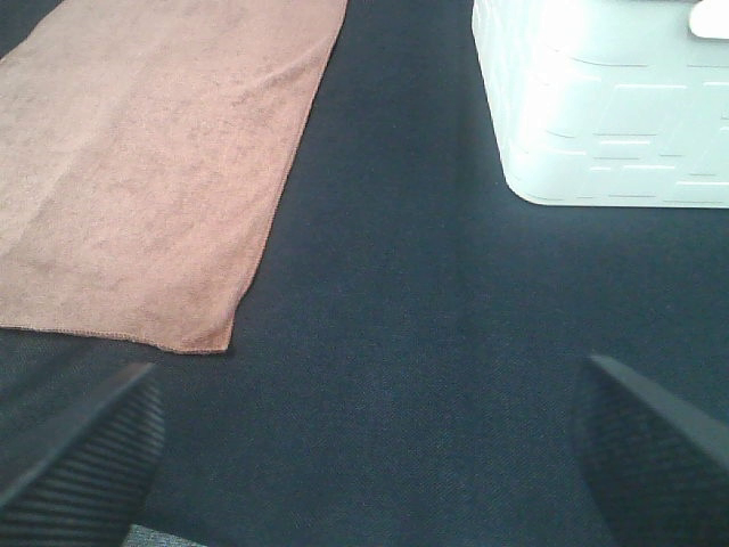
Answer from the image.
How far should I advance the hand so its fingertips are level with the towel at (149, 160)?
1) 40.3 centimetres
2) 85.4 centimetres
1) 40.3 centimetres
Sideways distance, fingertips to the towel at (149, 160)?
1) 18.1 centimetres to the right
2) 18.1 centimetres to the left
2) 18.1 centimetres to the left
